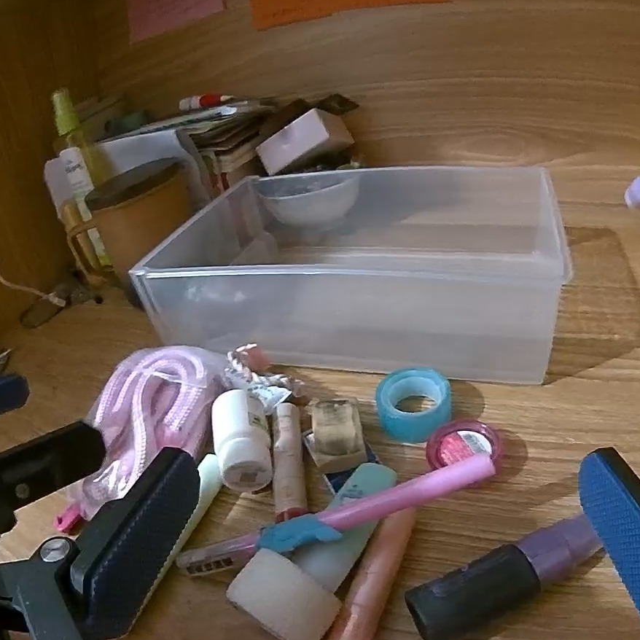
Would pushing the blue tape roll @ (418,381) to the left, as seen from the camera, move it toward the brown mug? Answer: Yes.
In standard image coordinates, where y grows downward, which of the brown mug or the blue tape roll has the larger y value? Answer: The blue tape roll.
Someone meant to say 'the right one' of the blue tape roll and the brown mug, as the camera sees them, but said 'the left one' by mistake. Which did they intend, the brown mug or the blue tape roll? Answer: The blue tape roll.
